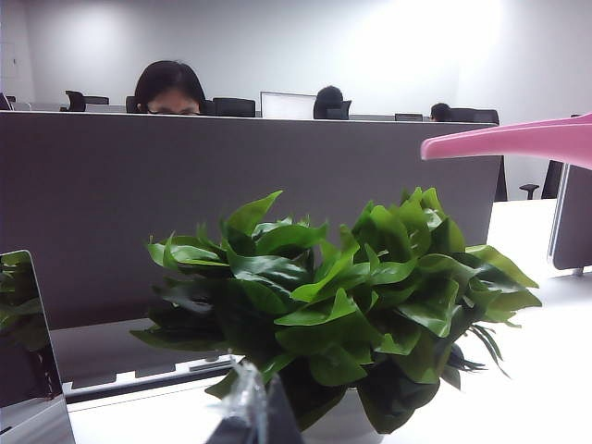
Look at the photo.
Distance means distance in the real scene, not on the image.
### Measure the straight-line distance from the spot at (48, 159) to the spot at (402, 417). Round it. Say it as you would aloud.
twenty-one inches

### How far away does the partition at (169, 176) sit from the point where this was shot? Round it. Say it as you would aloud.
twenty-four inches

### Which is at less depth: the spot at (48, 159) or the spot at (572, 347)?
the spot at (48, 159)

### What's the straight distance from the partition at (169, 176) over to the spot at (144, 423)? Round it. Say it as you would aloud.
thirteen inches

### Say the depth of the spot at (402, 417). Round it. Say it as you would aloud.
eleven inches

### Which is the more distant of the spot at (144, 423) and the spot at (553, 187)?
the spot at (553, 187)

